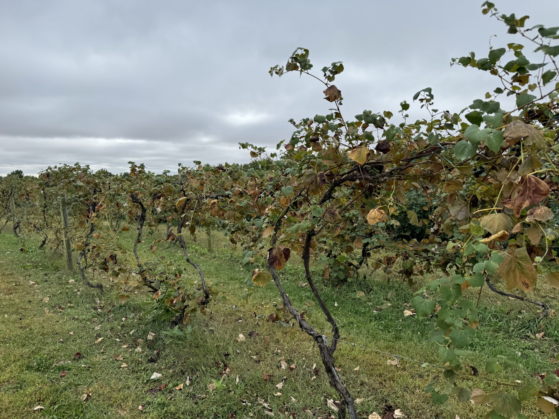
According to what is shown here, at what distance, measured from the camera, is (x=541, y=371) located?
2.93m

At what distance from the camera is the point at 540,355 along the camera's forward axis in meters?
3.19

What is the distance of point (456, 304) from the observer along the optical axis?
1.04 metres

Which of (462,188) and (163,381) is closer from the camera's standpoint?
(462,188)

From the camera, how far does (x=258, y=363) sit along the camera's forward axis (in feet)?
9.82

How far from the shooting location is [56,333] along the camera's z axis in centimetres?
349

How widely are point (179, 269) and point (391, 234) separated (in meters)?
2.75

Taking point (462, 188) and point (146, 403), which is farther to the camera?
point (146, 403)

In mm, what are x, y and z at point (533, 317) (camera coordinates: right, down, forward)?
(3423, 1453, 3836)

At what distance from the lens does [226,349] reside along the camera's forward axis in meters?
3.19

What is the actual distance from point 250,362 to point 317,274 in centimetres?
319

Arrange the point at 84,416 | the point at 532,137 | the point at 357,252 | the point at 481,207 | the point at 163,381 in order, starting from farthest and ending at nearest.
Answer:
the point at 357,252
the point at 163,381
the point at 84,416
the point at 481,207
the point at 532,137

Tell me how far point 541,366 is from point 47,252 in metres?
9.49

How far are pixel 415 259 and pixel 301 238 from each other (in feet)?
5.84

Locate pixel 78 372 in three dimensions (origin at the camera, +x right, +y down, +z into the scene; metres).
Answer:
(-1.97, 1.60, 2.80)

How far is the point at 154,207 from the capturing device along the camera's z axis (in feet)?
11.3

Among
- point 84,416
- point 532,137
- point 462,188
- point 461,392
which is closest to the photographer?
point 532,137

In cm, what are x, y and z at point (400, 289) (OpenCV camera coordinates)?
(208, 138, 490)

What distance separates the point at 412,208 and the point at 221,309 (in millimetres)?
5865

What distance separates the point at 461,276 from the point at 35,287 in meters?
6.37

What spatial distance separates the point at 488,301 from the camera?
4.44 metres

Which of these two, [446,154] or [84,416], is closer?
[446,154]

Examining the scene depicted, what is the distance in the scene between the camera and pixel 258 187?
99.4 inches
